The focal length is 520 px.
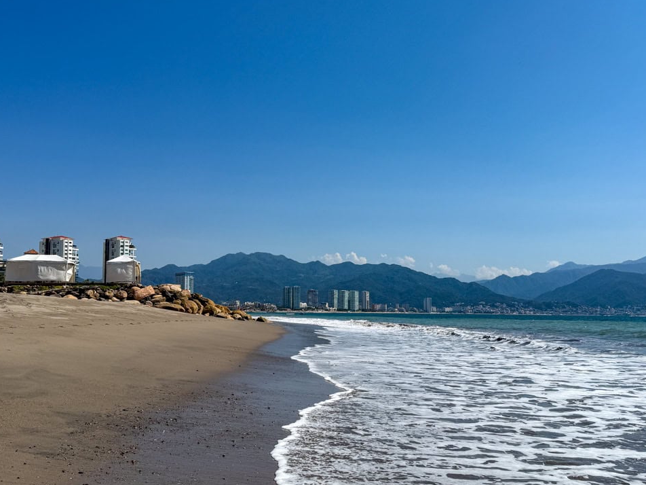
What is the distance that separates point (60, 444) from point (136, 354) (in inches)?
260

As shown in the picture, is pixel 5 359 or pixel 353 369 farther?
pixel 353 369

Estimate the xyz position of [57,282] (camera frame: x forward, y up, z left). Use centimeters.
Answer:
(4542, -351, 2307)

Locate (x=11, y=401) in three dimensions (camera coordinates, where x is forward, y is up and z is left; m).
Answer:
(5.94, -1.82, 3.57)

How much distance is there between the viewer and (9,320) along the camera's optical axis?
13975 millimetres

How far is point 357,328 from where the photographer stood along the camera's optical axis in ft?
162

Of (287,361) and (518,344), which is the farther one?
(518,344)

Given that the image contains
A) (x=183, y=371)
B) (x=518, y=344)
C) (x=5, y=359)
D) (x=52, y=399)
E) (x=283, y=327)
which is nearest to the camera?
(x=52, y=399)

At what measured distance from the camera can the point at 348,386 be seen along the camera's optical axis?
1029cm

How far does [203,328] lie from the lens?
2394 centimetres

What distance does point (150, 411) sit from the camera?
21.5ft

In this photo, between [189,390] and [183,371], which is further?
[183,371]

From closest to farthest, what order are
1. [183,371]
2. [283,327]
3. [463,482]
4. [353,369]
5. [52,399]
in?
[463,482]
[52,399]
[183,371]
[353,369]
[283,327]

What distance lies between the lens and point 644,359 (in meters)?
17.7

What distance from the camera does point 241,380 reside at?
1010 centimetres

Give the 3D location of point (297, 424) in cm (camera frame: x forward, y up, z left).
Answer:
(657, -232, 32)

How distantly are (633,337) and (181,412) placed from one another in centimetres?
3339

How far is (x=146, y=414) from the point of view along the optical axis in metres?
6.36

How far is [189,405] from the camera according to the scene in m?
7.15

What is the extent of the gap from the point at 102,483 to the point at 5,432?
157 cm

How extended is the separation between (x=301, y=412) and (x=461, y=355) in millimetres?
12520

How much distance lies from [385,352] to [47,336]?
12.0 metres

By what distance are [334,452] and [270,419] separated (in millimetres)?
1707
